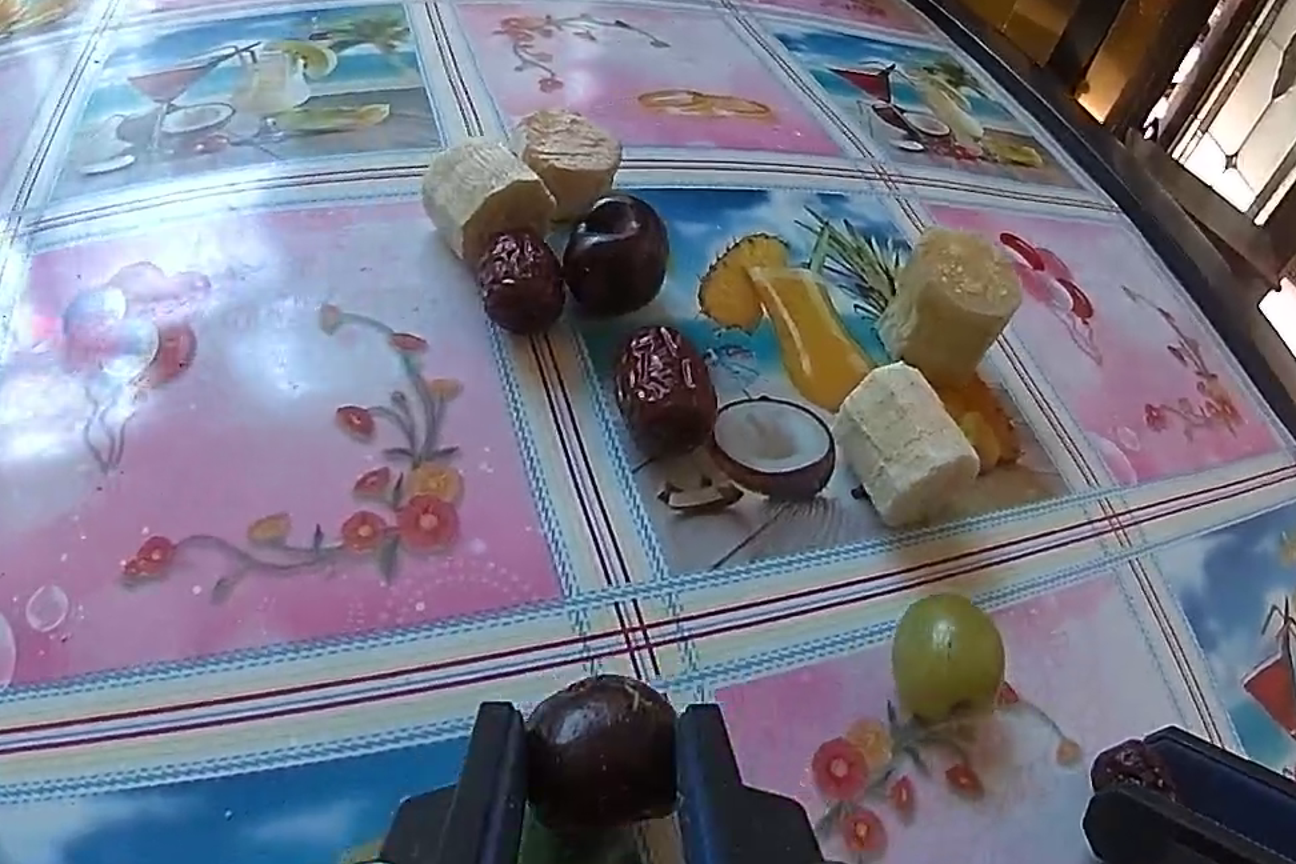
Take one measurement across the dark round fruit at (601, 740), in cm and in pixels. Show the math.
Actual span ≈ 2.3 cm
Edge pixels: (601, 676), (601, 828)
Span in pixels = 828 - 676 = 152 px
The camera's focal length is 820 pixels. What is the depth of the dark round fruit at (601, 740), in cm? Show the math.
Distance = focal length × actual span / span in pixels = 820 × 2.3 / 152 = 12.4 cm
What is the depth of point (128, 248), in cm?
17.9
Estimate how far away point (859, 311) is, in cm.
21.5
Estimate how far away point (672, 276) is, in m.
0.207
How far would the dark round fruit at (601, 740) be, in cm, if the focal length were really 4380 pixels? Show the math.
Distance = focal length × actual span / span in pixels = 4380 × 2.3 / 152 = 66.3 cm
